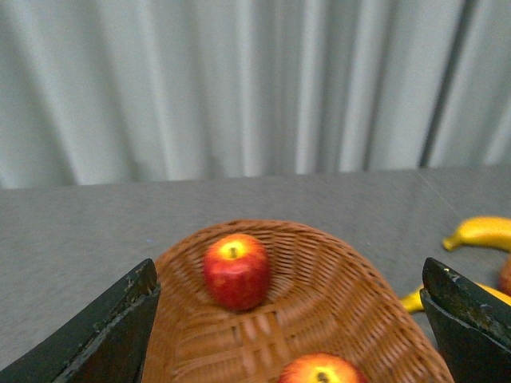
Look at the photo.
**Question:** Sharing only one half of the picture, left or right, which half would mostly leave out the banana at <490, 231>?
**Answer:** Left.

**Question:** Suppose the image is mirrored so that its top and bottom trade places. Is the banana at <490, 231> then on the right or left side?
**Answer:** Right.

